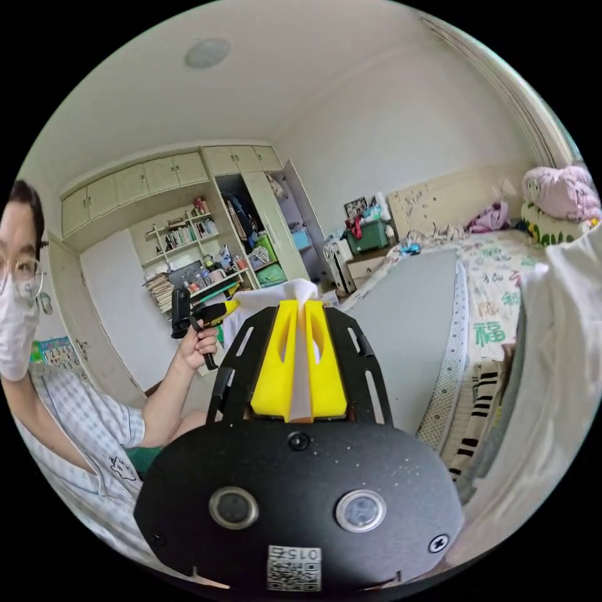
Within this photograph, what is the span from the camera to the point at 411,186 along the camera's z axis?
1650 millimetres

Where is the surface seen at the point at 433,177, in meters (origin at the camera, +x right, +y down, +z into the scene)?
(1.574, -1.514, 1.423)

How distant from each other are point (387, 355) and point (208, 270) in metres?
2.55

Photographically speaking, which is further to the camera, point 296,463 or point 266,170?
point 266,170

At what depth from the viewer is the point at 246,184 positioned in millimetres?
2279

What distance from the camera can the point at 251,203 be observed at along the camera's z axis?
2478 mm

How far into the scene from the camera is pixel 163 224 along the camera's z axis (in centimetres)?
205.0

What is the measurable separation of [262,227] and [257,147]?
1.62 m

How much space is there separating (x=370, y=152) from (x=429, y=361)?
2679 millimetres

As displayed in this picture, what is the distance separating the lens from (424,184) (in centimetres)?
152.8

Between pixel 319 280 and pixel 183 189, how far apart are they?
280.2 cm

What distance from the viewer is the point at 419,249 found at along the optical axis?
144.6 cm

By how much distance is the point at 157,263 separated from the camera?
2.04 m

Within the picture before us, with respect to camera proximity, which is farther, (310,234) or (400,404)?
(310,234)

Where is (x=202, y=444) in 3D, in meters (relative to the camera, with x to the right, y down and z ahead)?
(-0.031, 0.044, 0.039)

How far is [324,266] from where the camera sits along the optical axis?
10.450 ft

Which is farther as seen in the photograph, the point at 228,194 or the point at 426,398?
the point at 228,194

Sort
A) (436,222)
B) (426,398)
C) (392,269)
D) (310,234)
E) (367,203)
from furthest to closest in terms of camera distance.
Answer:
(310,234) → (367,203) → (436,222) → (392,269) → (426,398)

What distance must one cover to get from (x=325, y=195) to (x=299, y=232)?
2.657 feet

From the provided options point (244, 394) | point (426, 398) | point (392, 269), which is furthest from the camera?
point (392, 269)

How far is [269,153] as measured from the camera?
8.227ft

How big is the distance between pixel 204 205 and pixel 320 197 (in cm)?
189.4

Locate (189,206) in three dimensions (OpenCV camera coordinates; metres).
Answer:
(-1.839, -1.595, 2.275)
